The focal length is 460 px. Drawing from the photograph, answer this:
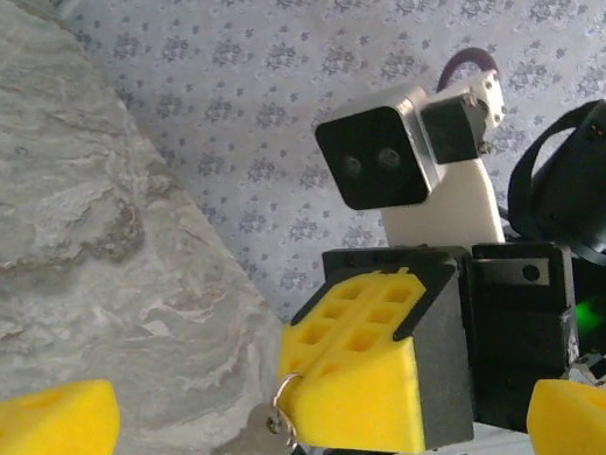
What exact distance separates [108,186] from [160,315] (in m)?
0.178

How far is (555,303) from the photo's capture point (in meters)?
0.158

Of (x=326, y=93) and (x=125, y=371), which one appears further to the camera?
(x=326, y=93)

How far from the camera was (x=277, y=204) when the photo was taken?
741mm

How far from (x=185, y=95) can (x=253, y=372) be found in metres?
0.444

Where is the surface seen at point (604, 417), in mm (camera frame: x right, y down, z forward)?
(48, 30, 70)

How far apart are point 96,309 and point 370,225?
410mm

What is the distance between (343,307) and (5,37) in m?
0.617

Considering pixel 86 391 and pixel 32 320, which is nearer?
pixel 86 391

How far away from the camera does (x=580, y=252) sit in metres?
0.208

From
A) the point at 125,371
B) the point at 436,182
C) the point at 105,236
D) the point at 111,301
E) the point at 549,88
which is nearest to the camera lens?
the point at 436,182

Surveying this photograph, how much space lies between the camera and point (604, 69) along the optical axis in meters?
0.578

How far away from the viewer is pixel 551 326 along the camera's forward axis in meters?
0.153

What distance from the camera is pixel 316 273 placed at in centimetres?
75.1

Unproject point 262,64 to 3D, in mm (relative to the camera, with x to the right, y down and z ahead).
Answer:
(-61, -246, 695)

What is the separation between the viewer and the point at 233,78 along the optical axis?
2.340 feet

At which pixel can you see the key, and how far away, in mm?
(249, 447), 131 mm

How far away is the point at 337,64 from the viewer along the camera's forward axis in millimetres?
667
